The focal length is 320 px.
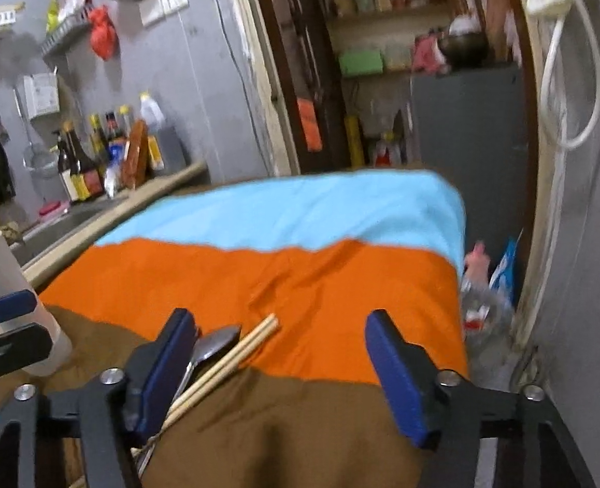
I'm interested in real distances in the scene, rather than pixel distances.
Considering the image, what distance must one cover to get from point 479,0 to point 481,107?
92.1cm

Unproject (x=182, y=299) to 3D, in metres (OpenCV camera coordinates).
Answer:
(-0.111, 0.053, 0.284)

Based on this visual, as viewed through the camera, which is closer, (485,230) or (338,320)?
(338,320)

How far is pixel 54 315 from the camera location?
0.955 ft

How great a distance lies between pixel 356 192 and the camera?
38.0cm

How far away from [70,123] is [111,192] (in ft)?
0.908

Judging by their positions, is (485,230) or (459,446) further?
(485,230)

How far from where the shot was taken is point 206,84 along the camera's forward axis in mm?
757

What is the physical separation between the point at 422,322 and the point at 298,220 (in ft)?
0.656

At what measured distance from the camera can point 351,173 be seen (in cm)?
42.5

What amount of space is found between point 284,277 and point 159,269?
155 mm

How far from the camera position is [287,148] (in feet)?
2.676

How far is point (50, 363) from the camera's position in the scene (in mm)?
208

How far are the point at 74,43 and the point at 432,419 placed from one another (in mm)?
1345

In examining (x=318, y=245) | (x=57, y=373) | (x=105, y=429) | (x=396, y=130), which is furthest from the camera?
(x=396, y=130)

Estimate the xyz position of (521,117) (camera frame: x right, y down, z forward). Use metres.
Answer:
(0.779, -0.420, 0.844)

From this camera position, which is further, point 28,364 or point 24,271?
point 24,271

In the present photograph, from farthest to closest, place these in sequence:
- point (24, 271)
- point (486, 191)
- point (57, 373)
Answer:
point (486, 191)
point (24, 271)
point (57, 373)

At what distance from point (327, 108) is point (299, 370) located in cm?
146.3

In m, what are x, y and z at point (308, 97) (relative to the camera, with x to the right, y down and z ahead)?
(0.050, -0.705, 1.430)

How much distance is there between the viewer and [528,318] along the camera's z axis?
80.8 centimetres

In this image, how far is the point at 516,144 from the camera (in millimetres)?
894

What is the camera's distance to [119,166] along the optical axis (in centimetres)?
80.7
